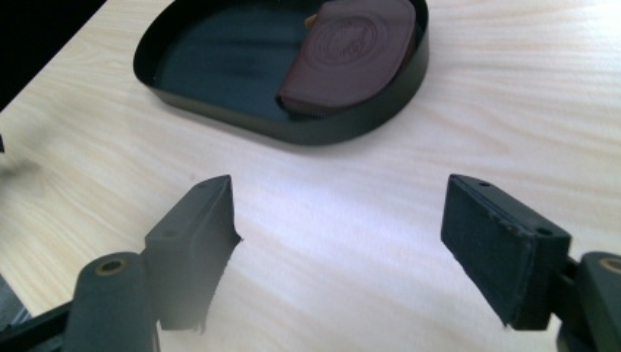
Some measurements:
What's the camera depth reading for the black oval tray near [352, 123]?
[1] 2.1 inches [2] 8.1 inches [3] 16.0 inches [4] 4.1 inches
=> [2]
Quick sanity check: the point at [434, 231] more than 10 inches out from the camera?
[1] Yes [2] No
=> [2]
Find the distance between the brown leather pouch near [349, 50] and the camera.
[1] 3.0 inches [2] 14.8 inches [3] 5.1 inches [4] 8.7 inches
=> [4]
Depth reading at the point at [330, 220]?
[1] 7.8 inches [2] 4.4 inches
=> [1]
